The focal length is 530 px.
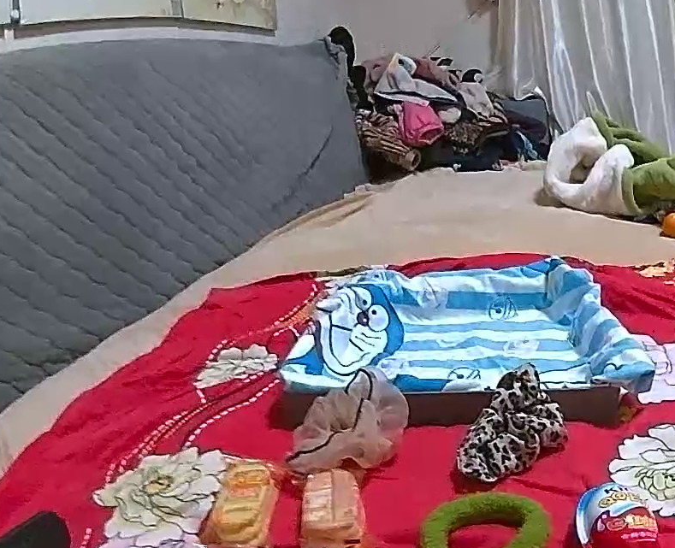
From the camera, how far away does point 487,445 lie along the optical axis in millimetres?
343

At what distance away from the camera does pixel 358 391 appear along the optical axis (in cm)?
42.3

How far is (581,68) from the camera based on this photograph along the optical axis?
2.395 metres

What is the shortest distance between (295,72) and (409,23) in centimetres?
132.6

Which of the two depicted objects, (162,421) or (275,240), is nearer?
(162,421)

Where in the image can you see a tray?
(451,403)

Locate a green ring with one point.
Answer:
(485, 541)

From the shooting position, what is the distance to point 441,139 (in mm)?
2020

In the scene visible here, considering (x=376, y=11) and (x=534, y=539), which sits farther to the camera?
(x=376, y=11)

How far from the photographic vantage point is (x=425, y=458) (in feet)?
1.272

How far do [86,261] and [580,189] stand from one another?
3.487 ft

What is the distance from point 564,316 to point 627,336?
0.480 feet

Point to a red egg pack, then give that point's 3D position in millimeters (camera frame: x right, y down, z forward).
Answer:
(622, 527), at (154, 135, 231)

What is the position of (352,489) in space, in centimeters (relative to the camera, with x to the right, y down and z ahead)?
(0.7, 14.4, 33.5)

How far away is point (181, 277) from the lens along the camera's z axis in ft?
3.596

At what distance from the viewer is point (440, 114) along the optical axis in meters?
2.062

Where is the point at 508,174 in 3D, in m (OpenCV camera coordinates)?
(0.563, -0.358, 1.726)

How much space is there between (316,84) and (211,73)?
591 millimetres

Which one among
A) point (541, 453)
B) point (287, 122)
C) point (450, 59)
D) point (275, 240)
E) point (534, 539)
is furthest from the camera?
point (450, 59)

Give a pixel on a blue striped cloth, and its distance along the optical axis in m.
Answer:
(467, 326), 0.605 m

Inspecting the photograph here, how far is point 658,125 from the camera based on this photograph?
228.1cm
